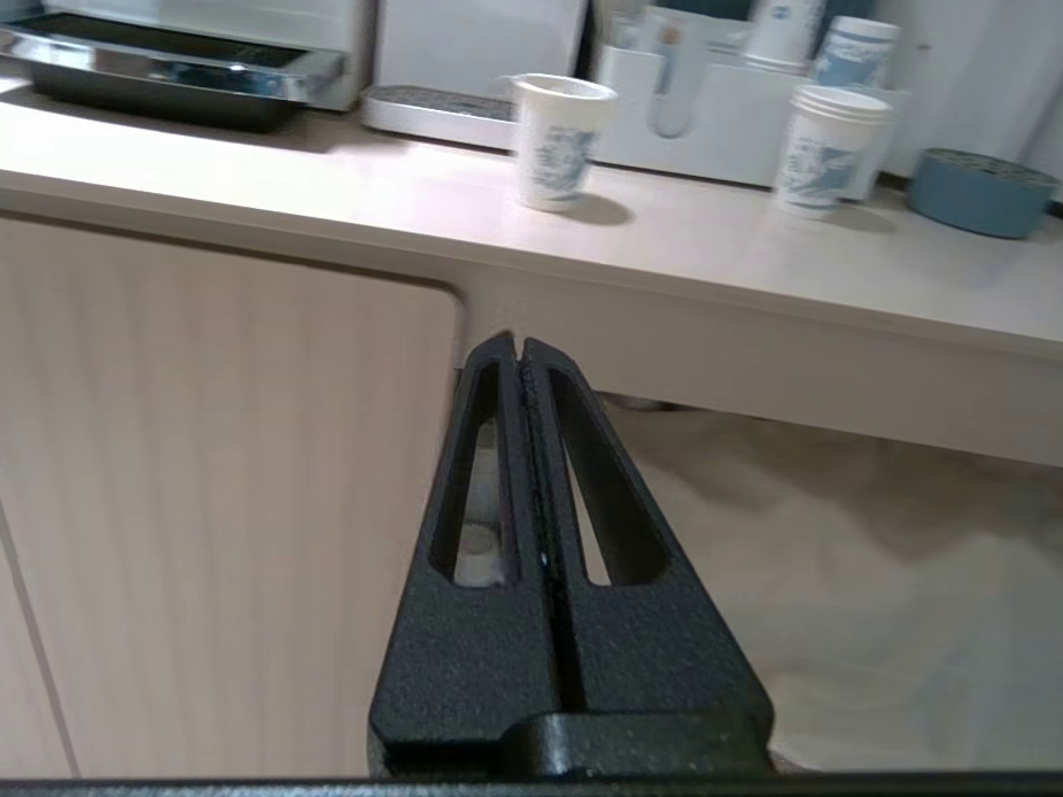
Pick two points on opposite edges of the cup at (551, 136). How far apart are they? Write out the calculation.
Real size ≈ 10.5 cm
Opposite edges: (536, 208), (565, 77)
Size in the image = √((565 − 536)² + (208 − 77)²) = 134 px
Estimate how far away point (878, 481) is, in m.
0.838
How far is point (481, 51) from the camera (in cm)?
74.3
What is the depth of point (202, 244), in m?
0.545
